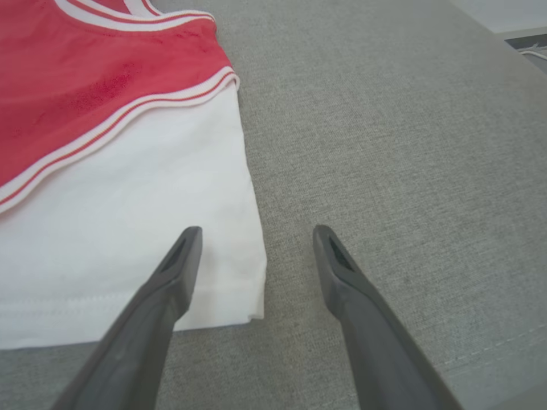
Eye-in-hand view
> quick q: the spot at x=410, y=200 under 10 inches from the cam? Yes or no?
Yes.
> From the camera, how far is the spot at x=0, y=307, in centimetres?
9.6
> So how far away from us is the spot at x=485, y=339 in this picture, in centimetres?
10.5
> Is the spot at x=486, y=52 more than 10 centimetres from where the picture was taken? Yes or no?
Yes.
